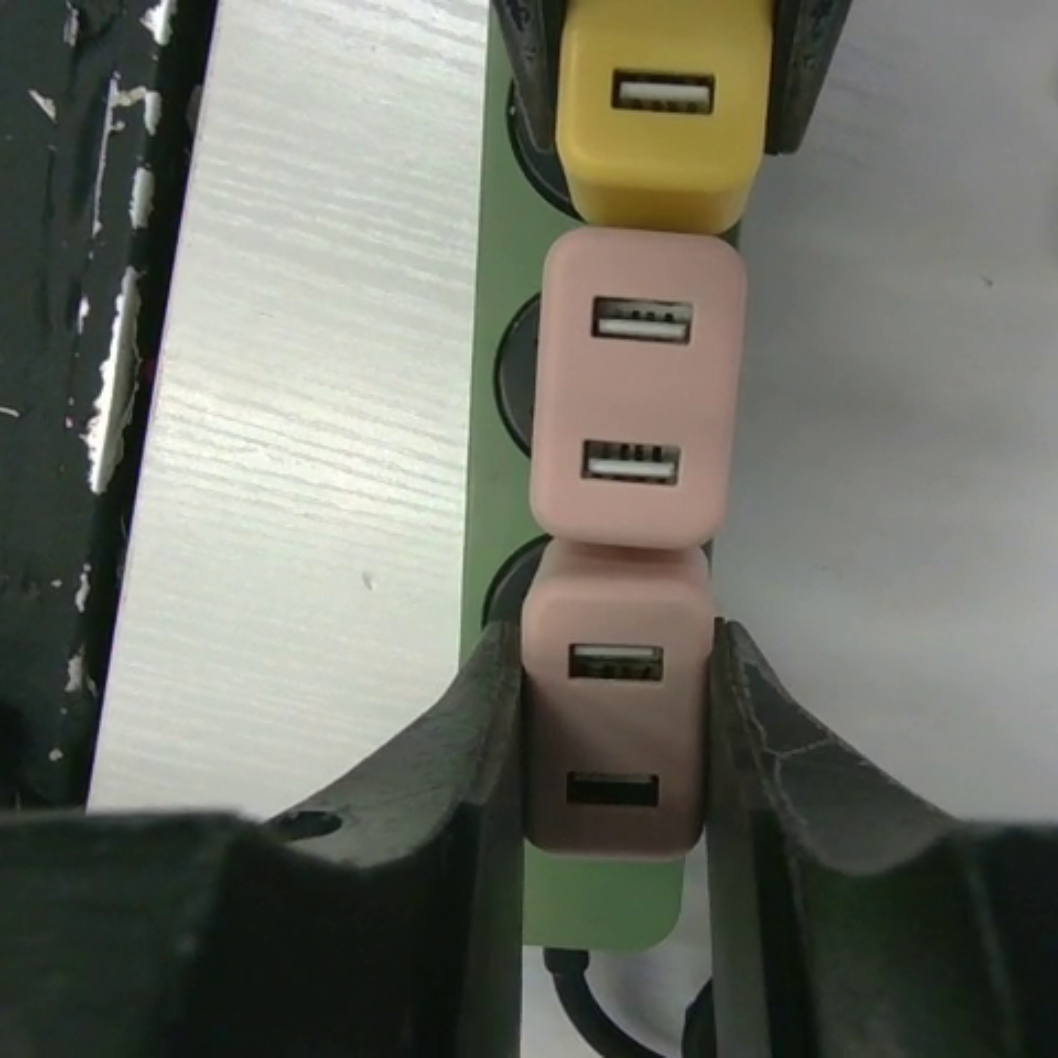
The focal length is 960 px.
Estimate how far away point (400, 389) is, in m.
0.197
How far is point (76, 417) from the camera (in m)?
0.198
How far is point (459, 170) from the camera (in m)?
0.189
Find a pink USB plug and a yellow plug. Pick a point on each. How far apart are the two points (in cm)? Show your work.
Pink USB plug: at (644, 287), depth ≈ 11.9 cm
Yellow plug: at (664, 65), depth ≈ 11.4 cm
Gap across the image ≈ 2.6 cm
Depth gap = 11.9 − 11.4 = 0.5 cm
Straight-line distance = √(gap across the image² + depth gap²) = √(2.6² + 0.5²) = 2.6 cm
